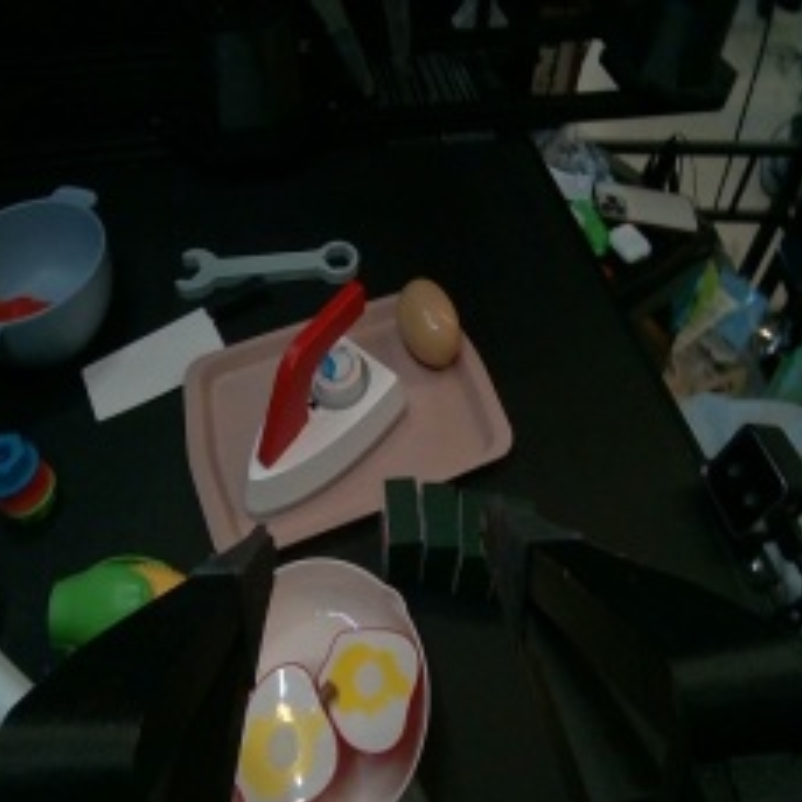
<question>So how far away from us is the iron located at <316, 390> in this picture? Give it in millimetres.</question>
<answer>374 mm.</answer>
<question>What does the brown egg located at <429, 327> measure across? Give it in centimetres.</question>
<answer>4.4 cm.</answer>
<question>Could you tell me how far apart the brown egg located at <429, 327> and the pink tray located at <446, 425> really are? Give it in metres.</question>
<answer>0.058 m.</answer>
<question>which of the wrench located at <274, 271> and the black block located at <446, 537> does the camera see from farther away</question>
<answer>The wrench.</answer>
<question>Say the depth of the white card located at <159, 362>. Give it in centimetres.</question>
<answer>42.9 cm.</answer>
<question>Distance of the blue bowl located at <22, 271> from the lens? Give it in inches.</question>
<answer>17.7 in.</answer>
